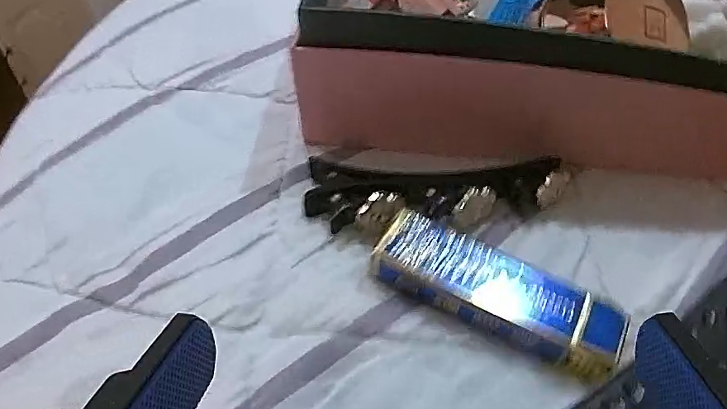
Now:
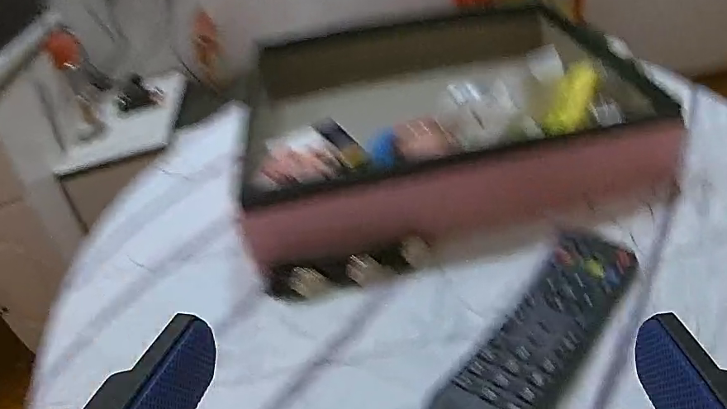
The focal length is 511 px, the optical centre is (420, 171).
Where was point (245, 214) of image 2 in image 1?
[311, 47]
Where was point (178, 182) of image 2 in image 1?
out of view
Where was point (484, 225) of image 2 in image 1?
[652, 171]
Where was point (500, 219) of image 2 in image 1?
[675, 169]
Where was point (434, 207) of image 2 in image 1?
[605, 125]
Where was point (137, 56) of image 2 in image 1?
out of view
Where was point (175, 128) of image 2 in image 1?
out of view
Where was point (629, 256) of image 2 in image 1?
out of view
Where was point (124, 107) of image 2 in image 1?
out of view
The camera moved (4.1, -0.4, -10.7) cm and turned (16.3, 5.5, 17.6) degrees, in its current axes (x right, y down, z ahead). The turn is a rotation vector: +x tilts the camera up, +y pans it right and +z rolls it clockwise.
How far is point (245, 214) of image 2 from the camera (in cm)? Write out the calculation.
Match in image 1: (311, 47)
Lens distortion: too large to triangulate
Depth ≈ 26.0 cm
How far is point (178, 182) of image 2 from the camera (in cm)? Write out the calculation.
Match in image 1: out of view, so can't triangulate
Depth ≈ 36.9 cm
